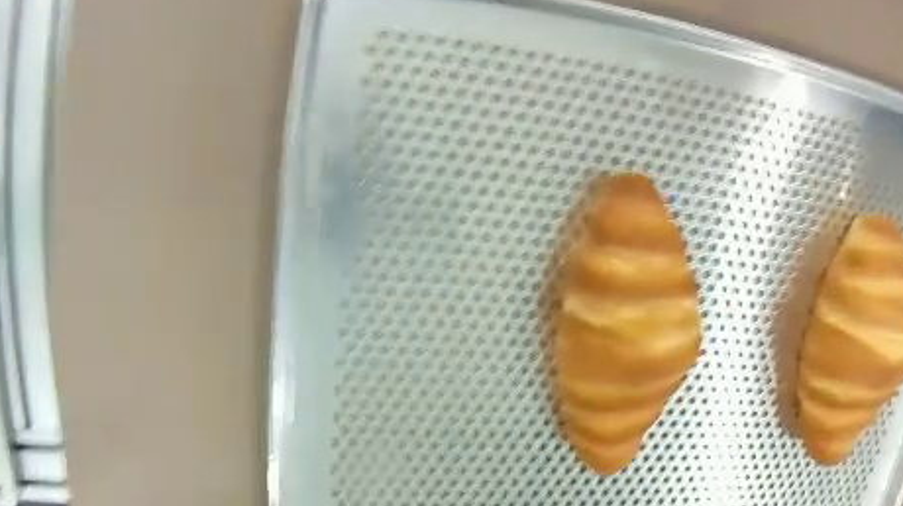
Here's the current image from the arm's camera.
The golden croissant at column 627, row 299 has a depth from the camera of 302 mm.
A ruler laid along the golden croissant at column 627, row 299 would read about 138 mm.
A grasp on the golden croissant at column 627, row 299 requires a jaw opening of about 65 mm.
